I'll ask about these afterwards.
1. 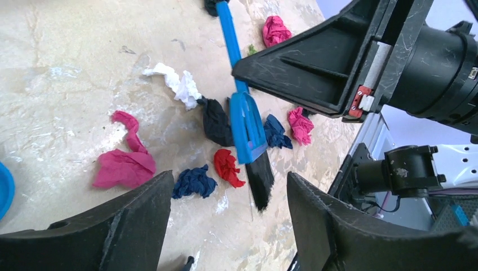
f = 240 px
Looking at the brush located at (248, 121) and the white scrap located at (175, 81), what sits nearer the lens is the brush.
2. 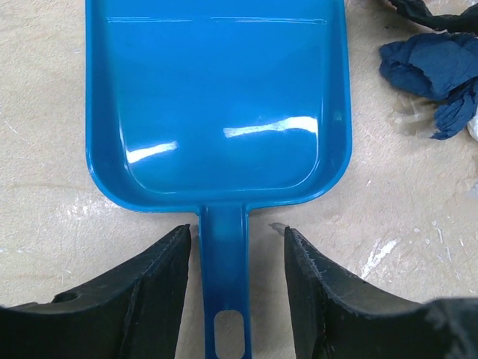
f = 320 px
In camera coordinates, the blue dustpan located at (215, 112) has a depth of 16.0cm.
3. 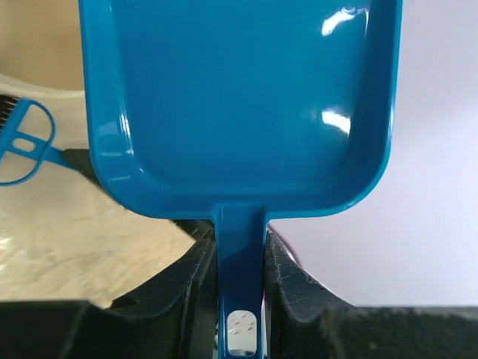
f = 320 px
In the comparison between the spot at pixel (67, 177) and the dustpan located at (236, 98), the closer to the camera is the dustpan located at (236, 98).
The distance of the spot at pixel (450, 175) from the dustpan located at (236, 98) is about 67.9cm.
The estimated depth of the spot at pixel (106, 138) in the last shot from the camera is 13.0cm.
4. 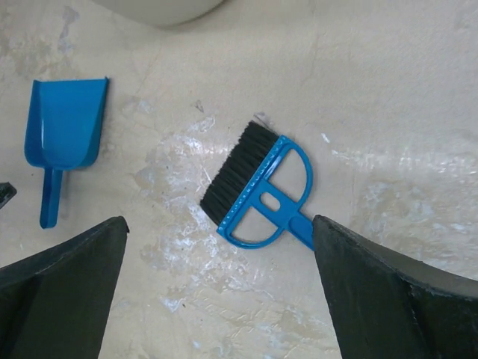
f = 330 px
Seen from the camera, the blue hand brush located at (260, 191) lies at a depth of 29.0cm.
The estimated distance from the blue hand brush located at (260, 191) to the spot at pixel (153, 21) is 19.5cm.
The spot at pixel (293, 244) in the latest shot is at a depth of 28.2cm.
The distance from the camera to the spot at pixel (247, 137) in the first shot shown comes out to 14.8cm.
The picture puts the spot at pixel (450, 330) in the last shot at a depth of 6.0cm.
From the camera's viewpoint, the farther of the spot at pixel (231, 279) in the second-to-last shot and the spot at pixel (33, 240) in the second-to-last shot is the spot at pixel (33, 240) in the second-to-last shot.
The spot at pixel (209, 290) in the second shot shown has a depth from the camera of 14.0cm.
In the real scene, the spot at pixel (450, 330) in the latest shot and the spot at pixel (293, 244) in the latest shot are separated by 22.4cm, point to point.
